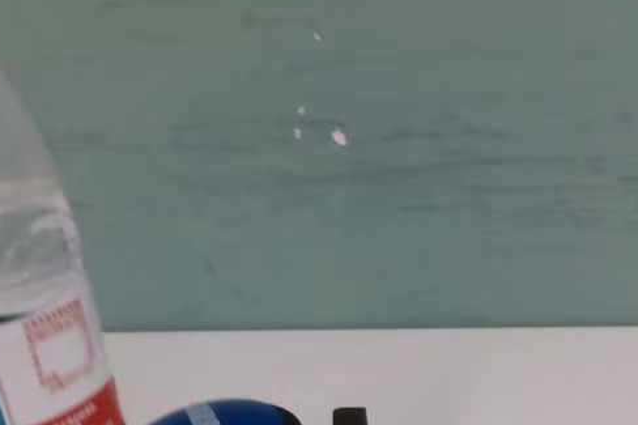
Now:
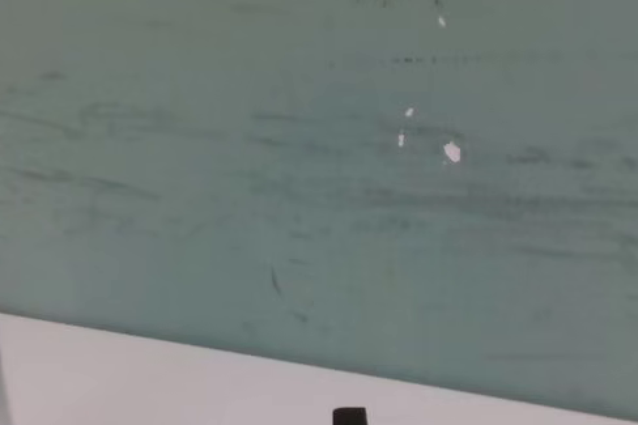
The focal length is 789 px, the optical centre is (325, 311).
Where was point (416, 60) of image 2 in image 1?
[302, 69]
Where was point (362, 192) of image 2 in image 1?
[272, 180]
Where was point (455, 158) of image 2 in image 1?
[342, 142]
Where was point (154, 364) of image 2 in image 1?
[108, 351]
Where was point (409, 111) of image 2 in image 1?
[301, 109]
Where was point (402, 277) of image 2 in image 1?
[312, 245]
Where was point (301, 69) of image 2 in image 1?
[209, 86]
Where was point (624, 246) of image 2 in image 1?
[477, 194]
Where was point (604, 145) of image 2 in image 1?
[452, 119]
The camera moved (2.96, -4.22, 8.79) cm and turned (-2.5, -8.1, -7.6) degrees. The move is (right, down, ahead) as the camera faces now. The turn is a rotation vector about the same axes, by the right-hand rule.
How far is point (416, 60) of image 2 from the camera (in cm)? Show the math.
Match in image 1: (302, 69)
Lens distortion: small
Without the rotation = (302, 69) rotated by (2.5, 8.1, 7.6) degrees = (450, 35)
Parallax in x = 450 - 416 = 34 px
Pixels from centre = 450 - 325 = 125 px
Depth = (focal length * move right - pixels from centre * move ahead) / parallax = (789 * 2.96 - 125 * 8.79) / 34 = (2335.44 - 1098.75) / 34 = 1236.69 / 34 = 36.4 cm
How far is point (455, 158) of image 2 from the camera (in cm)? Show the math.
Match in image 1: (342, 142)
Lens distortion: small
Without the rotation = (342, 142) rotated by (2.5, 8.1, 7.6) degrees = (480, 114)
Parallax in y = 114 - 158 = -44 px
Pixels from centre = 114 - 311 = -197 px
Depth = (focal length * move down - pixels from centre * move ahead) / parallax = (789 * (-4.22) - (-197) * 8.79) / (-44) = (-3329.58 - (-1731.63)) / (-44) = -1597.95 / (-44) = 36.3 cm
